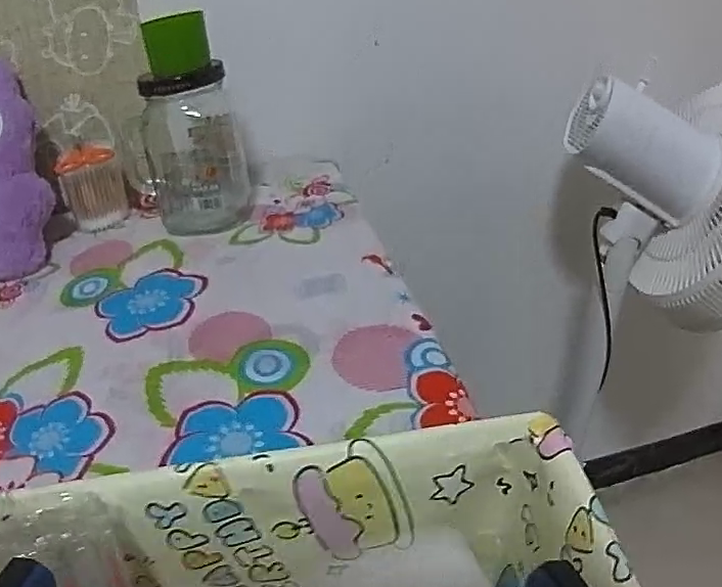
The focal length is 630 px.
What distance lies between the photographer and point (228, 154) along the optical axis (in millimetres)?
504

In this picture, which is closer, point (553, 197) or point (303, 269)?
point (303, 269)

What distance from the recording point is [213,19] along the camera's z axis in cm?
57.4

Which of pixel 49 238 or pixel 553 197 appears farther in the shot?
pixel 553 197

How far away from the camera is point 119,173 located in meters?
0.552

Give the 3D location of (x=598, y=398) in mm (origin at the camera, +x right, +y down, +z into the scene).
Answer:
(416, 168, 1031)

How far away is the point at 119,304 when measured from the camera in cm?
44.2

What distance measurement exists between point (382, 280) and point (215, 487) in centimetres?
28.8

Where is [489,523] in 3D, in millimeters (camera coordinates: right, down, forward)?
(43, 73, 193)

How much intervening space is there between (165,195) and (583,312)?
0.612 metres

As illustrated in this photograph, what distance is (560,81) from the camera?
68.9cm

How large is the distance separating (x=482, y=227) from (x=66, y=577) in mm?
672

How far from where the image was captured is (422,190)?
28.37 inches

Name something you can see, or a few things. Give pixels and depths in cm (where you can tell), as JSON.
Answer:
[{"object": "green cap", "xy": [175, 44], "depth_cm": 45.5}, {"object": "clear plastic wrapper", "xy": [80, 544]}, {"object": "yellow cartoon-print storage box", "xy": [376, 493], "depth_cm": 17.9}, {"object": "white standing fan", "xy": [693, 196], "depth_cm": 57.0}]

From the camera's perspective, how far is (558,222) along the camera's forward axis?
30.97 inches

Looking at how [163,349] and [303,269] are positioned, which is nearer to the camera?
[163,349]

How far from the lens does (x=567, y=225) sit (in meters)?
0.792

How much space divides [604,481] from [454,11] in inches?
36.75
